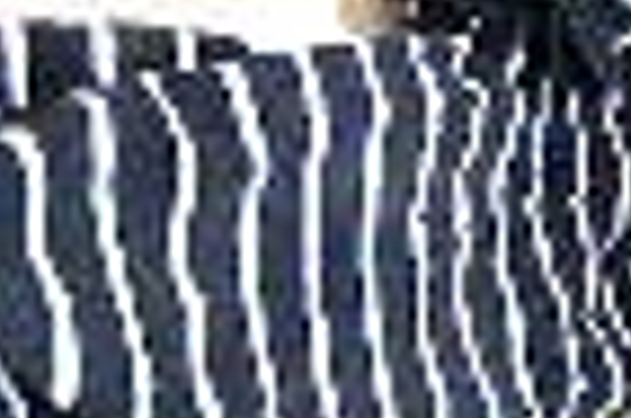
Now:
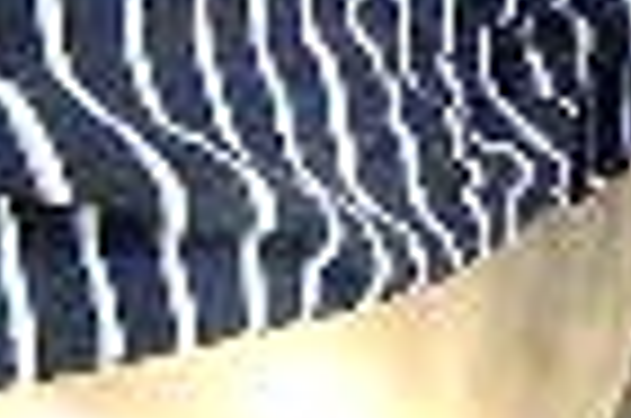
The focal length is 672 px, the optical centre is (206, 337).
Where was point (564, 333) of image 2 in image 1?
out of view
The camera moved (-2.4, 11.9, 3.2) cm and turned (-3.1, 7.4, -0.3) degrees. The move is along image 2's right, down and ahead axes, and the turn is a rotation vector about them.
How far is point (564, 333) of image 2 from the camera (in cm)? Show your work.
Same point in image 1: out of view, so can't triangulate
Depth ≈ 41.3 cm
